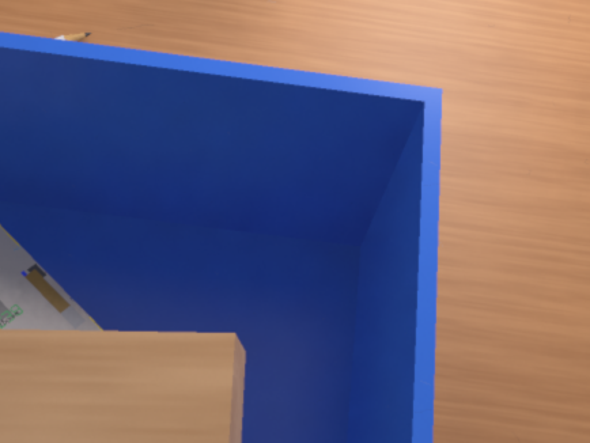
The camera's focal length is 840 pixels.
If you measured straight from the spot at <67, 50> to the block near <113, 406> with a ruler, what would you get? Answer in cm. Answer in a sentence.
Answer:
Between the spot at <67, 50> and the block near <113, 406>, the distance is 14 centimetres.
In this picture, how far from the camera is the spot at <290, 192>? Answer in cm. Answer in a sentence.
Answer:
The z-distance from the camera to the spot at <290, 192> is 42 centimetres.
Give the 3D distance separating the spot at <125, 265> and the spot at <101, 375>. Answer in cm. Answer in a sentence.
Answer:
The vector from the spot at <125, 265> to the spot at <101, 375> has a length of 17 centimetres.
Which one's further back, the spot at <125, 265> or the block near <113, 406>? Answer in a sentence.
Answer:
Between the spot at <125, 265> and the block near <113, 406>, the greater distance from the camera belongs to the spot at <125, 265>.
